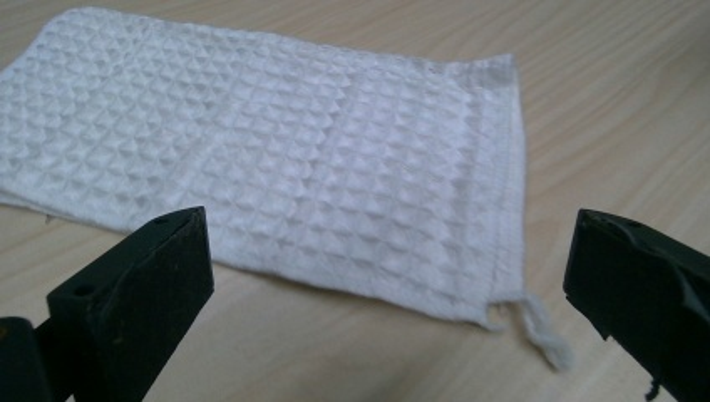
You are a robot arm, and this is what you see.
The spot at [246, 168] and the white waffle-weave cloth at [277, 143] are two centimetres apart.
Straight-line distance, the spot at [684, 365] to the spot at [352, 218]: twelve centimetres.
The distance between the camera and the white waffle-weave cloth at [277, 143] comes out to nineteen centimetres.
Measured from the camera, the spot at [310, 57] is twenty-three centimetres away.
From where the picture was taken, the spot at [684, 365] is about six centimetres away.
